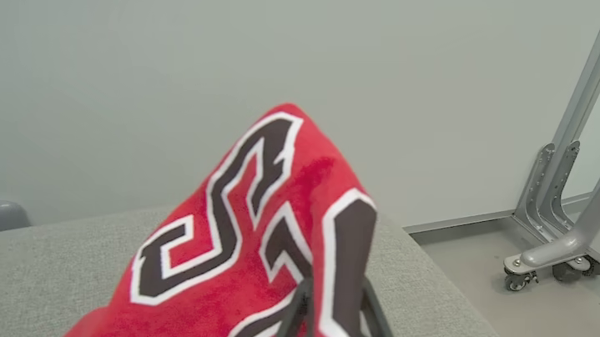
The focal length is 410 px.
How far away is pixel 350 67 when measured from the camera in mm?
608

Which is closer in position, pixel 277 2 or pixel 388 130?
pixel 277 2

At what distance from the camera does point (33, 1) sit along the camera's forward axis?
485 mm

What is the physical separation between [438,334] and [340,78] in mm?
441

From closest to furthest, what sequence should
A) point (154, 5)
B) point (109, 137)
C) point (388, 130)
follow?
1. point (154, 5)
2. point (109, 137)
3. point (388, 130)

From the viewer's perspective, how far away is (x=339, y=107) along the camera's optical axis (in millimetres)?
636

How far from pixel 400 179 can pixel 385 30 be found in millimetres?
260

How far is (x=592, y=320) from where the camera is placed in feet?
2.098

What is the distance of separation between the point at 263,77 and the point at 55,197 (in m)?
0.339

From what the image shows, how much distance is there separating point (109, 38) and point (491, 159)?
64.0cm

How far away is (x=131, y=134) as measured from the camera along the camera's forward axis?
1.920 ft

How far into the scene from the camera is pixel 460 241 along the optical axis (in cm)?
80.0

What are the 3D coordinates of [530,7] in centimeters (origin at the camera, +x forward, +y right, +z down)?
(61.5, 34.0, -23.8)

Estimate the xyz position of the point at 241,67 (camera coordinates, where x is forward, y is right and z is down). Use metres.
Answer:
(0.577, -0.076, -0.133)

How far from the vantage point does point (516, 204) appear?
835mm

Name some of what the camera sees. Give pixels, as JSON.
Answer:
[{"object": "jersey", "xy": [227, 286]}]

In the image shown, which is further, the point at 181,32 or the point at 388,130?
the point at 388,130

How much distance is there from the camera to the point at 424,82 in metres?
0.641
